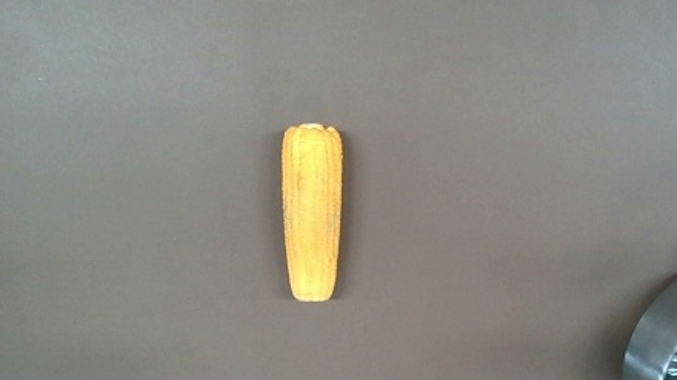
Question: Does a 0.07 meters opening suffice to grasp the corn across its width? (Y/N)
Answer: Y

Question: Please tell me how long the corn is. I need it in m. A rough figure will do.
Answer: 0.15

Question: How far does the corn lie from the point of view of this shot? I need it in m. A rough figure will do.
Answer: 0.49

